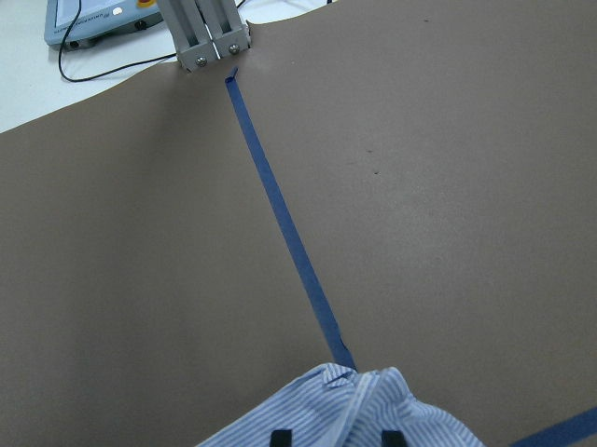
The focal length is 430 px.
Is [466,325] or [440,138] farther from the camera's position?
[440,138]

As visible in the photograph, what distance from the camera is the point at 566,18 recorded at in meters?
0.356

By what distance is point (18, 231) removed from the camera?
1.143 ft

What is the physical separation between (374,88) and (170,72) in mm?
199

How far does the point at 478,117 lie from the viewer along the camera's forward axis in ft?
1.047

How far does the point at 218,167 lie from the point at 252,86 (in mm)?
92

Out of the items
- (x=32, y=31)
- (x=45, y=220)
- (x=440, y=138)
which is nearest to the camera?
(x=440, y=138)

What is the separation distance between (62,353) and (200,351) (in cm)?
9.6

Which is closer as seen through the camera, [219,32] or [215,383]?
[215,383]

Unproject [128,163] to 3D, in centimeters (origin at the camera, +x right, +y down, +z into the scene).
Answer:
(-14.5, -5.0, 36.5)

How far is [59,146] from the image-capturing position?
1.293ft

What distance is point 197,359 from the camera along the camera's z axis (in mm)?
263

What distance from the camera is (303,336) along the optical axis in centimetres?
25.8

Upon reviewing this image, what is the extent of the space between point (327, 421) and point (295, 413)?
1.8cm

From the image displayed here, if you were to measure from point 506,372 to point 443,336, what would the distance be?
0.117 ft

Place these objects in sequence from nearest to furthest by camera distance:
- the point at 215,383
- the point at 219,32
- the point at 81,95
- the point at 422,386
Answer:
the point at 422,386, the point at 215,383, the point at 219,32, the point at 81,95

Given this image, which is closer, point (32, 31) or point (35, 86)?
point (35, 86)

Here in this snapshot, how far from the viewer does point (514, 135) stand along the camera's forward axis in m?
0.305

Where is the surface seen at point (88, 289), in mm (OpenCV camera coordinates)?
(-150, 48, 306)

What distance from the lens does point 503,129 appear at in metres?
0.309

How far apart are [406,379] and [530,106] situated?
21.9 centimetres

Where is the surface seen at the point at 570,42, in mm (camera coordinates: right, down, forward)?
(215, -143, 341)

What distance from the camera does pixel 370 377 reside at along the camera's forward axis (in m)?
0.223
